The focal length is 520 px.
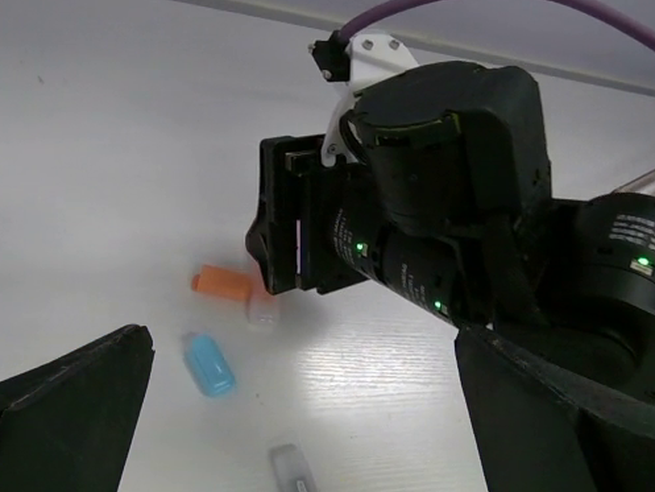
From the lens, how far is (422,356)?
17.39 inches

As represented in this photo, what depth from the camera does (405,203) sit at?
0.22 m

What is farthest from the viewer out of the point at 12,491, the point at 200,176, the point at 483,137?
the point at 200,176

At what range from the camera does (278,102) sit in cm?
53.1

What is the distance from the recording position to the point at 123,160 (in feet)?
1.45

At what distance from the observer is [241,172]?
1.559 ft

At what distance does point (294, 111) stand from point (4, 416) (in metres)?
0.48

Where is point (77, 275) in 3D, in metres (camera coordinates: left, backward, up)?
(0.188, -0.384, -0.022)

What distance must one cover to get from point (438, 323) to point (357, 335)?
8.1 cm

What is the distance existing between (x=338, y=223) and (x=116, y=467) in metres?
0.20

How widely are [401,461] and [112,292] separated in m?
0.26

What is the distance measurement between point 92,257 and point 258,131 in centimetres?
19.9

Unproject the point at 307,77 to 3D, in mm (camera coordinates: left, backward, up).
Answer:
(21, -561, 179)

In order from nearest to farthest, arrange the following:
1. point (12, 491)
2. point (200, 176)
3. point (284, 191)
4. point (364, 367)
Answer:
1. point (12, 491)
2. point (284, 191)
3. point (364, 367)
4. point (200, 176)

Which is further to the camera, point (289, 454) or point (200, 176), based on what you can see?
point (200, 176)

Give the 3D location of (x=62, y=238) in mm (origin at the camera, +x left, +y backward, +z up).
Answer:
(204, -394, 6)

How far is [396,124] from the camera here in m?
0.20

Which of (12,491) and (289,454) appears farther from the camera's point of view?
(289,454)

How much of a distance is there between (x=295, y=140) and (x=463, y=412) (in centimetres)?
27.3

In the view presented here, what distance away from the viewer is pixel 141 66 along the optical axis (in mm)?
499

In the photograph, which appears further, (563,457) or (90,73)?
(90,73)

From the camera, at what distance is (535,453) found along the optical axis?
9.5 cm

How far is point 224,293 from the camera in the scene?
400 mm
